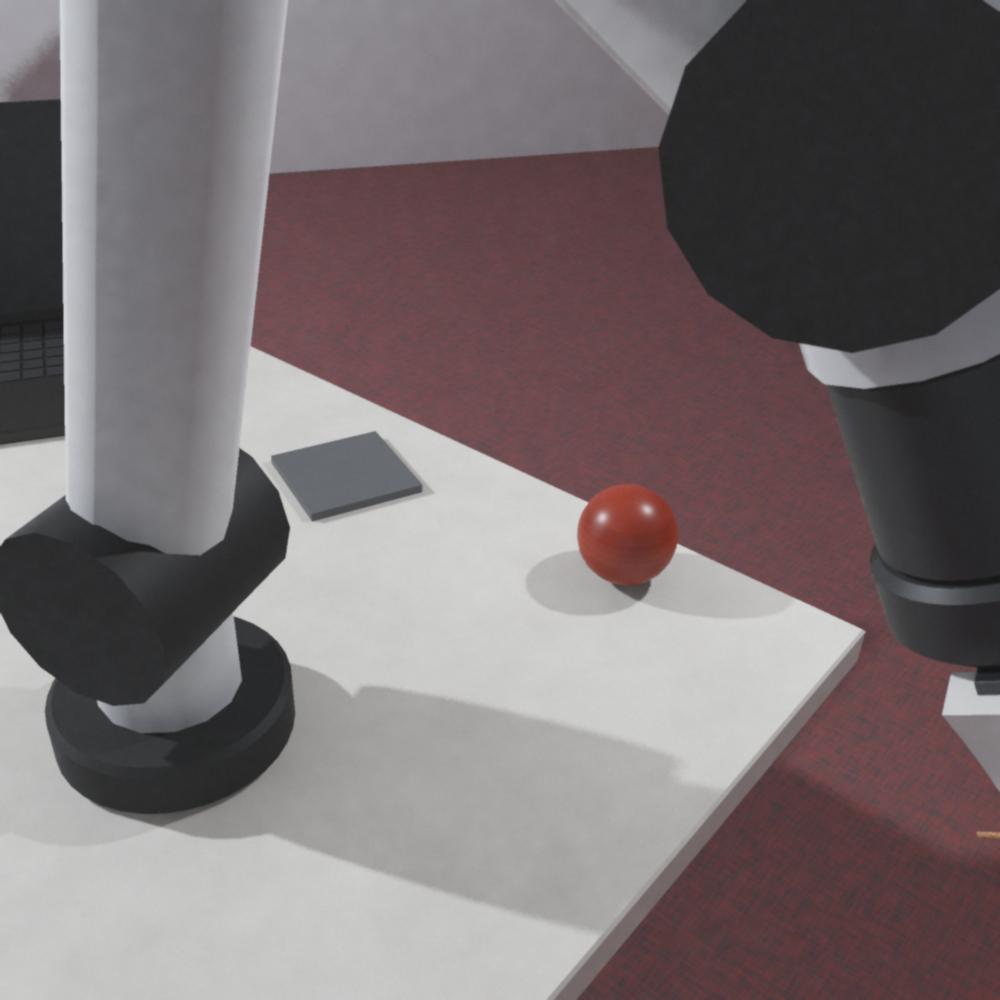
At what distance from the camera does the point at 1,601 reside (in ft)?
1.80

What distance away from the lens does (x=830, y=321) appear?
1.039 ft

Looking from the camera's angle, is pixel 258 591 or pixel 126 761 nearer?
pixel 126 761

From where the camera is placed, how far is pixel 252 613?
730mm

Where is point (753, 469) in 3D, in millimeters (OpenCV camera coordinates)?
(565, -68, 2476)

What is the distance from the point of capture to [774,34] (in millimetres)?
284

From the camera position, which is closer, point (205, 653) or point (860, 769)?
point (205, 653)

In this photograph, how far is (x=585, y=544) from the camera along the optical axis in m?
0.74

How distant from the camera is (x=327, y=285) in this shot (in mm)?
3238

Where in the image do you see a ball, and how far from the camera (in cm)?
(627,534), 72.5 cm

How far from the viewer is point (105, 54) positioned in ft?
1.25

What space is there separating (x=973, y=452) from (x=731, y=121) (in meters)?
0.13

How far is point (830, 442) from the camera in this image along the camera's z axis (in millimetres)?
2585

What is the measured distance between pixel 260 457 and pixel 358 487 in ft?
0.32

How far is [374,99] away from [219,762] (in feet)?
12.53

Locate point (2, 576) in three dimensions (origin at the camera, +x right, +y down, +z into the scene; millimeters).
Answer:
(-241, 37, 538)

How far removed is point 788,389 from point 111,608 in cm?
247.6

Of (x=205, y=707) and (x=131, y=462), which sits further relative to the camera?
(x=205, y=707)
